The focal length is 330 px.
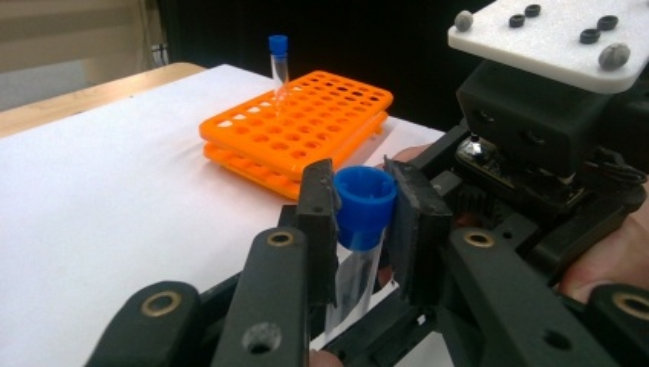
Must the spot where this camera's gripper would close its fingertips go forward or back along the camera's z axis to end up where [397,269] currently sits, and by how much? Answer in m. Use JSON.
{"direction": "back", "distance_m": 0.025}

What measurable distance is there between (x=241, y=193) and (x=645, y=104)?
28.4 cm

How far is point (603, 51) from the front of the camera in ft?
0.269

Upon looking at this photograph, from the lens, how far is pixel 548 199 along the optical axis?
116 mm

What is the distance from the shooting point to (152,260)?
24.4 centimetres

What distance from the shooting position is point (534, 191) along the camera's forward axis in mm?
119

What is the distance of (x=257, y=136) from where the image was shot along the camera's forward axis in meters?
0.315

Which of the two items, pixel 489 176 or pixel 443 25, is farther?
pixel 443 25

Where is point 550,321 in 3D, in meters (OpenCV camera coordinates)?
(0.034, 0.021, 0.049)

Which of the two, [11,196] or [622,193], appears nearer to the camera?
[622,193]

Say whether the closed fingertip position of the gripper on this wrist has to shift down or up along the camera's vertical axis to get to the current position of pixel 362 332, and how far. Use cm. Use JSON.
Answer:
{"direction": "down", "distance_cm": 3.9}

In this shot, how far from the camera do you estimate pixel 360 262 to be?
0.323 ft

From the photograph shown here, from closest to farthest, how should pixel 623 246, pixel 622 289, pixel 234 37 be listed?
pixel 622 289
pixel 623 246
pixel 234 37

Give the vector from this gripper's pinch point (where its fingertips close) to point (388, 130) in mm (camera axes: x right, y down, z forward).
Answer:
(79, -81, 348)

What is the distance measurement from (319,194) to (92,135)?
37.6 centimetres

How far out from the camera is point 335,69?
1.166 metres

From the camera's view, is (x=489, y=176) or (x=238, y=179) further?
(x=238, y=179)

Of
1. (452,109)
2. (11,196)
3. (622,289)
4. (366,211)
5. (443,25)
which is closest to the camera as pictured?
(622,289)

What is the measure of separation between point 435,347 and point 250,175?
0.209 m

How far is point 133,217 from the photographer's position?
10.80 inches

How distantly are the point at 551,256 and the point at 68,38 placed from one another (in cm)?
182.7

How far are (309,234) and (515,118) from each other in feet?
0.250

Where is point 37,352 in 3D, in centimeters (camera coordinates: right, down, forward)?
(-16.0, 9.4, 18.4)

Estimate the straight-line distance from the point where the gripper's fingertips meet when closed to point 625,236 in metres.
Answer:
0.095

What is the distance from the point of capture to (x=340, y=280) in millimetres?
100

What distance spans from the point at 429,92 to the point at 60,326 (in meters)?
1.036

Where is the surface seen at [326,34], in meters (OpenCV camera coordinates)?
(0.009, -0.506, 1.123)
